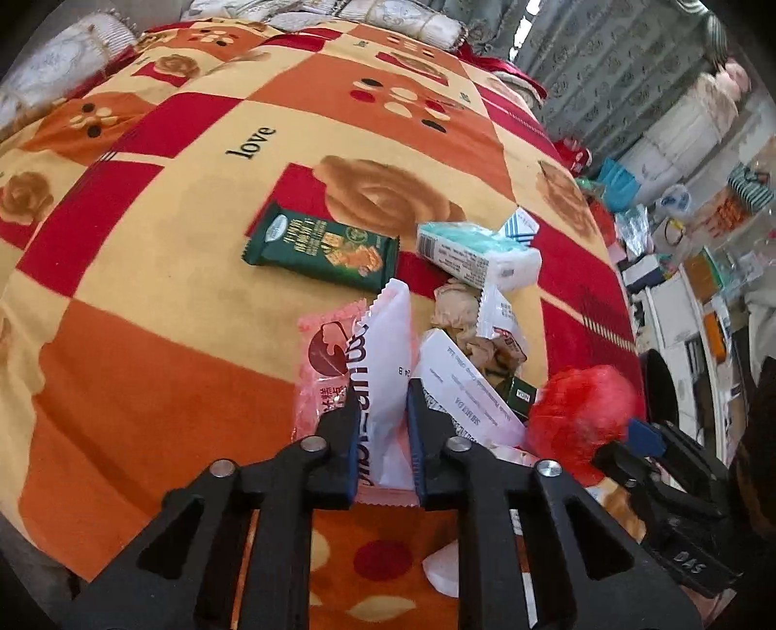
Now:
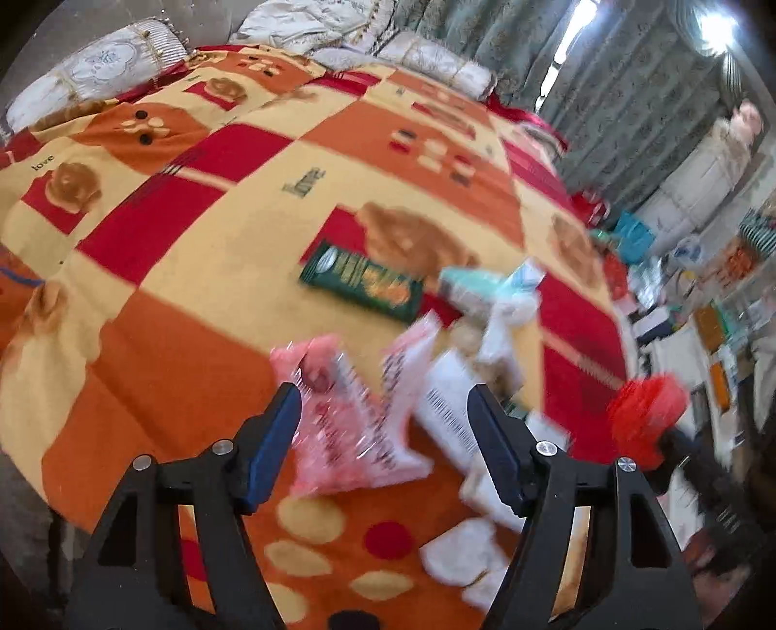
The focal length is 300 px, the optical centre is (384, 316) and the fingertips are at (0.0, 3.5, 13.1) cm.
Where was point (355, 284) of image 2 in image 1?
[314, 251]
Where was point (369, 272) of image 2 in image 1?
[330, 235]
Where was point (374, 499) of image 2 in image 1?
[360, 516]
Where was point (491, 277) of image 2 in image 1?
[479, 231]
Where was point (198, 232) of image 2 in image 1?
[131, 219]
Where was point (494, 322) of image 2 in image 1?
[491, 285]
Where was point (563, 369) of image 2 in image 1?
[570, 331]
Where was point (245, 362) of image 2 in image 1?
[189, 367]
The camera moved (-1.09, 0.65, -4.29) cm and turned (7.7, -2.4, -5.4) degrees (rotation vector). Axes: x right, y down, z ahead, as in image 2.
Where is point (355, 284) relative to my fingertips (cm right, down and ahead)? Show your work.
In image 1: (314, 251)
Lens distortion: too large to triangulate
Estimated depth ≈ 21.8 cm
Right of the camera = (x - centre x) * depth / focal length = (355 - 384) * 21.8 / 300 = -2.1 cm
Down from the camera = (y - centre y) * depth / focal length = (284 - 316) * 21.8 / 300 = -2.3 cm
Offset = (right, down, depth) - fingertips = (-2.1, -2.3, 21.8) - (0.0, 3.5, 13.1) = (-2.1, -5.8, 8.7) cm
If I closed now, would that point be between the fingertips? no
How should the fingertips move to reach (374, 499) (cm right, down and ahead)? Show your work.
In image 1: (360, 516)
Lens distortion: too large to triangulate
Estimated depth ≈ 15.6 cm
Right of the camera ≈ -0.6 cm
Down from the camera ≈ 11.0 cm
Offset = (right, down, depth) - fingertips = (-0.6, 11.0, 15.6) - (0.0, 3.5, 13.1) = (-0.6, 7.5, 2.5) cm
If I closed now, would that point be between the fingertips? no
